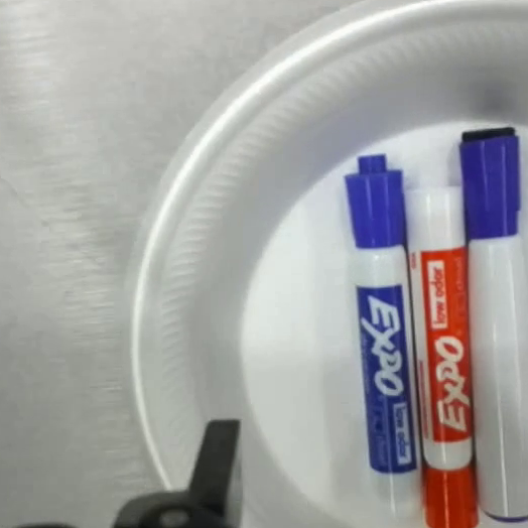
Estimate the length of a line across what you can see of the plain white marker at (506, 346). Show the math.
Real size: about 13.1 cm
Opposite edges: (494, 128), (517, 522)
Size in pixels = sqrt((517 - 494)^2 + (522 - 128)^2) = 395 px
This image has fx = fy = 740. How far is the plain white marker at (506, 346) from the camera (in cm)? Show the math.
Distance from the camera = focal length * real size / size in pixels = 740 * 13.1 / 395 = 24.5 cm
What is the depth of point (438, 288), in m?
0.233
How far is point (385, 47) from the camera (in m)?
0.213
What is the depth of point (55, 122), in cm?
24.8
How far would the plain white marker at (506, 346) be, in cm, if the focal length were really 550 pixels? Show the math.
Distance from the camera = focal length * real size / size in pixels = 550 * 13.1 / 395 = 18.2 cm
